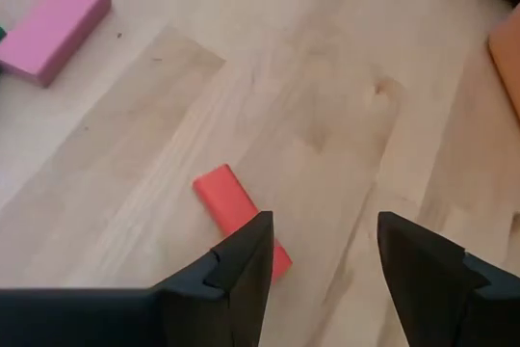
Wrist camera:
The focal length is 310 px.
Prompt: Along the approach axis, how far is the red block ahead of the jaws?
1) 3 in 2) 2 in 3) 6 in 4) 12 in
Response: 1) 3 in

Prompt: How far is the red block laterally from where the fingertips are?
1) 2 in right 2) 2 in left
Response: 2) 2 in left

